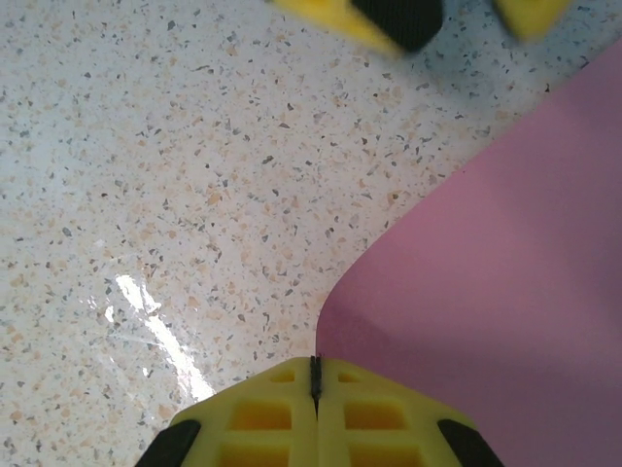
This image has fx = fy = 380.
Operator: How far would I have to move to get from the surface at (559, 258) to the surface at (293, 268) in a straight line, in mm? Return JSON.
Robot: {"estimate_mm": 87}
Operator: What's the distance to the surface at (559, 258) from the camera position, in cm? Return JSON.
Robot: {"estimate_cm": 12.1}
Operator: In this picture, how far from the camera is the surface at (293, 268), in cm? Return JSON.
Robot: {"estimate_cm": 13.3}
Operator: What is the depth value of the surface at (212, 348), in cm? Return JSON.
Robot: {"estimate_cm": 13.2}
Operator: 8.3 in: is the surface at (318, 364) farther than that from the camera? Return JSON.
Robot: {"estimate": false}
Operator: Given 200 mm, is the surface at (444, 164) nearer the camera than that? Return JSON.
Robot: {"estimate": true}
